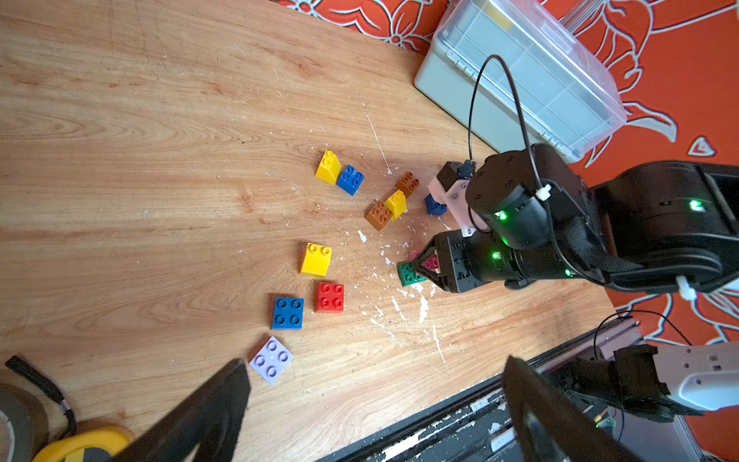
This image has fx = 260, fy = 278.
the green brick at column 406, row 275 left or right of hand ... Right.
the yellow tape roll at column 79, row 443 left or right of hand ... Left.
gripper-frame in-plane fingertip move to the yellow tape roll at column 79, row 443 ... 22 cm left and 14 cm down.
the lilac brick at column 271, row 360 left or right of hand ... Left.
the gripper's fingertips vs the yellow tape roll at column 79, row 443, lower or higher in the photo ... Higher.
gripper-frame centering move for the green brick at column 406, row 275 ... 5 cm right and 15 cm down.
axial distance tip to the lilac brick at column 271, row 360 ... 12 cm.
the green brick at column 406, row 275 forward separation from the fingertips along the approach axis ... 25 cm.
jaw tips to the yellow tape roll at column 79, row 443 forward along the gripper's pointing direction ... 4 cm.
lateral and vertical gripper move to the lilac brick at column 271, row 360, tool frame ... 11 cm left and 15 cm down.
